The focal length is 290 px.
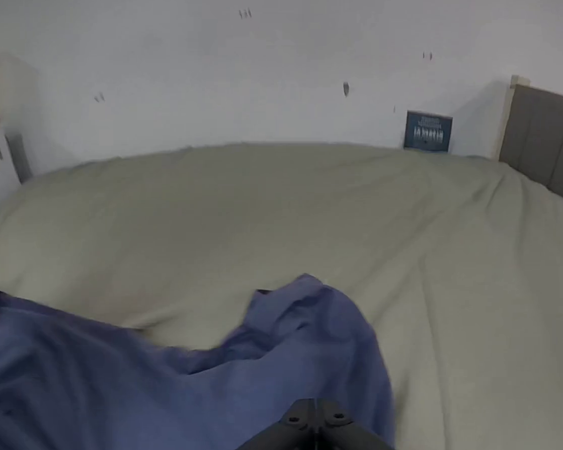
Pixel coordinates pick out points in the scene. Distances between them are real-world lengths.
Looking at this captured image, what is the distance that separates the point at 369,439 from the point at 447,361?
0.21 m

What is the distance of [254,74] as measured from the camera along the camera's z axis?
93.8cm

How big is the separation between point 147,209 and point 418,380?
0.55 m

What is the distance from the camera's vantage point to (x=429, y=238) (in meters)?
0.39

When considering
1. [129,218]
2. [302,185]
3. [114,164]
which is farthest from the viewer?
[114,164]

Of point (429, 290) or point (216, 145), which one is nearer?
point (429, 290)

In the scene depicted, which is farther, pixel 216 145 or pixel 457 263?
pixel 216 145

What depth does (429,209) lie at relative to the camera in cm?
47.4

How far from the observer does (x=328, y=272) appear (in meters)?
0.34

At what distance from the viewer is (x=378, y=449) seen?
0.06 metres

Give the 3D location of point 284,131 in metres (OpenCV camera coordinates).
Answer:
(0.006, -0.343, 1.027)

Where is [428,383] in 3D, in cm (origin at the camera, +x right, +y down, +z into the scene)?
(13.1, 13.9, 20.4)

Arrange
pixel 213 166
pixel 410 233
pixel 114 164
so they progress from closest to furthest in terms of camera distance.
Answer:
1. pixel 410 233
2. pixel 213 166
3. pixel 114 164

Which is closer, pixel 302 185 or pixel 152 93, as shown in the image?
pixel 302 185

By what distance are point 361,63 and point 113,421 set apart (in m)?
1.08

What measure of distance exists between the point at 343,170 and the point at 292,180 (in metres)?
0.13

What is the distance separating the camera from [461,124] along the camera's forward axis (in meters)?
0.90

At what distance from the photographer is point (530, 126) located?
634 millimetres

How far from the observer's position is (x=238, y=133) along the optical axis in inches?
41.25

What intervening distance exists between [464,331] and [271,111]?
37.13 inches

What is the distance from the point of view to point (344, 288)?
12.40 inches

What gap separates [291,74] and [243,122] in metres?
0.24

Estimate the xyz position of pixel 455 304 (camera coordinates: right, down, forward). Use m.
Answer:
(0.201, 0.086, 0.279)
